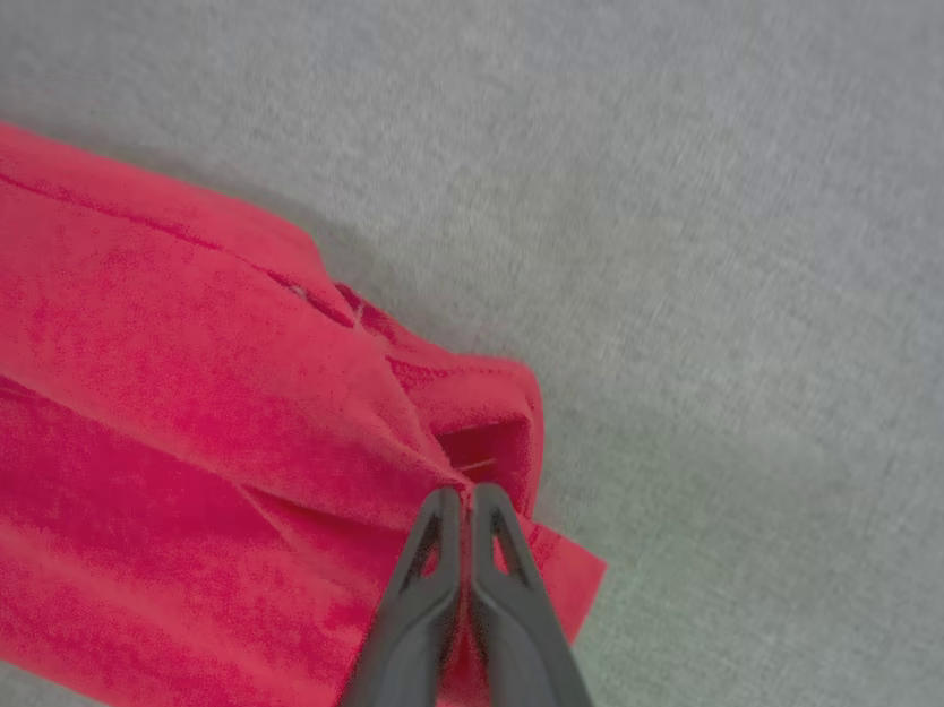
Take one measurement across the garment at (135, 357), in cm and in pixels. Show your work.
Physical size ≈ 14.1 cm
Opposite edges: (4, 658), (209, 191)
Size in pixels = √((209 − 4)² + (658 − 191)²) = 510 px
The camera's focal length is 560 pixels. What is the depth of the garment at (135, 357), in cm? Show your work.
Depth = focal length × physical size ÷ size in pixels = 560 × 14.1 ÷ 510 = 15.5 cm
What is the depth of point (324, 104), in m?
0.168
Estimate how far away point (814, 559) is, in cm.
16.6
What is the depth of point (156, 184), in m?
0.148
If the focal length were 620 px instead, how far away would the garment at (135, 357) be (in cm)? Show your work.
Depth = focal length × physical size ÷ size in pixels = 620 × 14.1 ÷ 510 = 17.1 cm
